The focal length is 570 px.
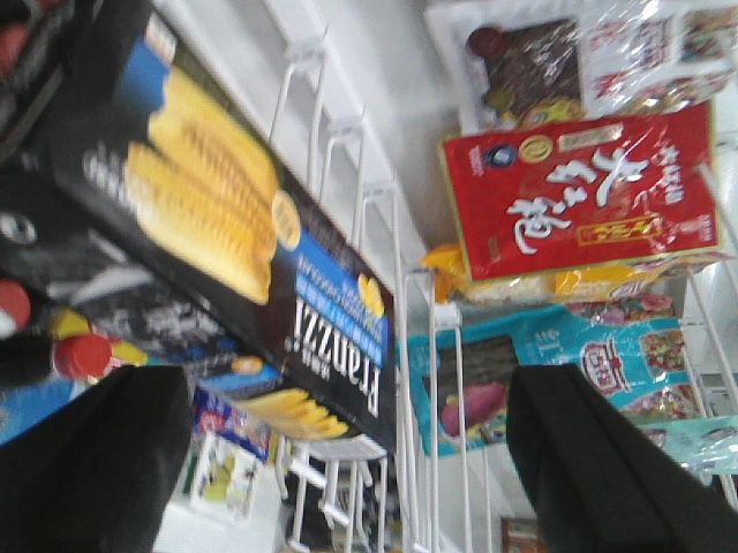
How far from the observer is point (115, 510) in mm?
78

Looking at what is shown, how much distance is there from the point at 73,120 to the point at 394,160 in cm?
43.8

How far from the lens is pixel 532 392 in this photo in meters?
0.105

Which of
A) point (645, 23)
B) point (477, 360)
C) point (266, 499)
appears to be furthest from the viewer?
point (266, 499)

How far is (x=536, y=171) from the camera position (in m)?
0.475

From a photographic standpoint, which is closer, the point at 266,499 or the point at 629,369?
the point at 629,369

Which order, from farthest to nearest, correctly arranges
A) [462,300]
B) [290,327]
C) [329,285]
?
[462,300], [329,285], [290,327]

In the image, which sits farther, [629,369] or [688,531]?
[629,369]

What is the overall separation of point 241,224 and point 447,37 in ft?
0.866

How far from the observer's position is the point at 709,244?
1.540 ft

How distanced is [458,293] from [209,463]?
1.404ft

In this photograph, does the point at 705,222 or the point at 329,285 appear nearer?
the point at 329,285

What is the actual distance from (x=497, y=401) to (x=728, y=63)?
503mm

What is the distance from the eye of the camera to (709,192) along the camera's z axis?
0.455 meters

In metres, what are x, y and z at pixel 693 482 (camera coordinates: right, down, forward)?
(0.047, 0.031, 0.079)

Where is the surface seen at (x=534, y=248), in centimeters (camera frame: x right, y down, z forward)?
(15.6, -0.6, 49.8)

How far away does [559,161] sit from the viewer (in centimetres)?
46.9

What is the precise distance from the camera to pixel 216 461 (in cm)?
79.8

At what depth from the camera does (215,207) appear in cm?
16.7

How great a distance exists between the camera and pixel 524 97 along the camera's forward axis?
40.9 centimetres

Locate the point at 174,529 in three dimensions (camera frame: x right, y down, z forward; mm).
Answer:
(-232, 352, 737)

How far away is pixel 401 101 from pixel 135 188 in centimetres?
39.0

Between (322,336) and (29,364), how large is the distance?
25.9 centimetres
